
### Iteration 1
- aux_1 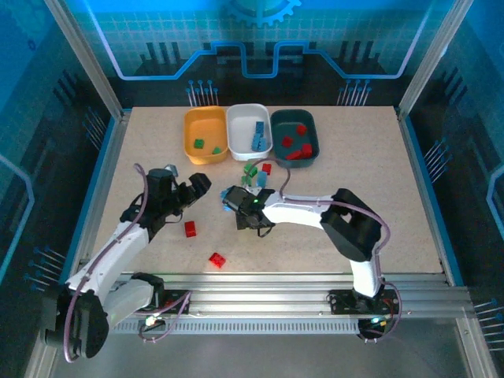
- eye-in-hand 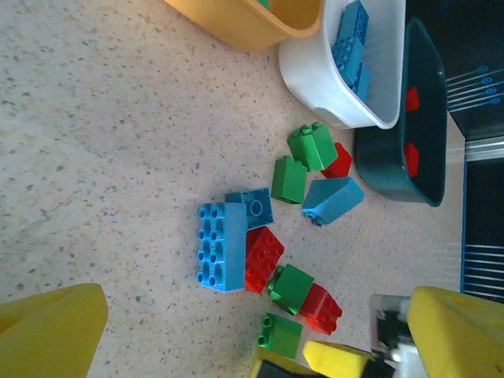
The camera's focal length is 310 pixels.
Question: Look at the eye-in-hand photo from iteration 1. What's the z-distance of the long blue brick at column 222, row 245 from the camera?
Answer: 22.1 cm

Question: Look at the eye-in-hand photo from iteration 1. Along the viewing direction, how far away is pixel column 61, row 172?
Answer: 18.0 cm


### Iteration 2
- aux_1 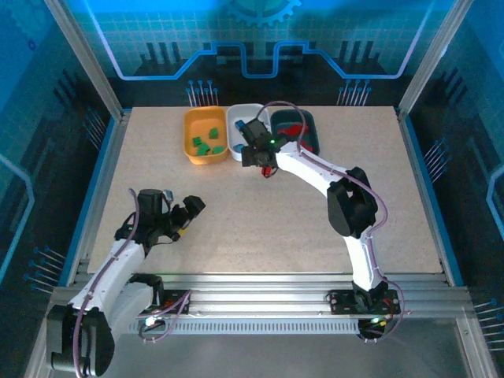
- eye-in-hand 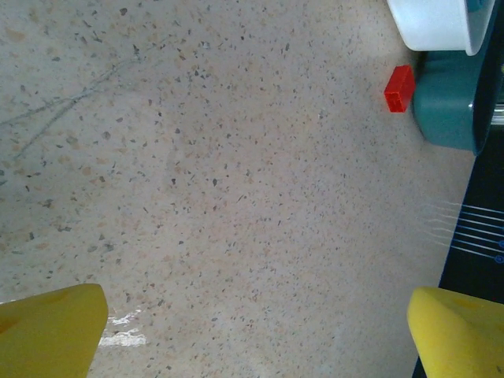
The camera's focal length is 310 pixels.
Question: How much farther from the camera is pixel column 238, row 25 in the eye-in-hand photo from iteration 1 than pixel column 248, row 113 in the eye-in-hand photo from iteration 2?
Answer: 4.0 cm

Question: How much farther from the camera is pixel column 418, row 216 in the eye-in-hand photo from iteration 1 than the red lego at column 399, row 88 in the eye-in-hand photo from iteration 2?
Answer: 22.6 cm

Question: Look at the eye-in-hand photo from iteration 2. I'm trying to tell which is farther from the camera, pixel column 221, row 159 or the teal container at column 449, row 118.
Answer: the teal container at column 449, row 118

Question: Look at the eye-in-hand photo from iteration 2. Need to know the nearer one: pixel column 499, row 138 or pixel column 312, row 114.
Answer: pixel column 312, row 114

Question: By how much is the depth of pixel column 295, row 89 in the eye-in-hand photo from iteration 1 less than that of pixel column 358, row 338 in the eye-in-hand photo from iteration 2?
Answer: 9.1 cm

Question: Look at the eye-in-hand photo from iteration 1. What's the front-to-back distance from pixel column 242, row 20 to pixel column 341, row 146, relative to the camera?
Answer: 13.5 cm

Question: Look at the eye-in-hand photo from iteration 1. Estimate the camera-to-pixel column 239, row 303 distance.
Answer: 26.1 cm

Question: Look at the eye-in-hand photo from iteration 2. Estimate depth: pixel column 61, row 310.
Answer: 7.4 cm

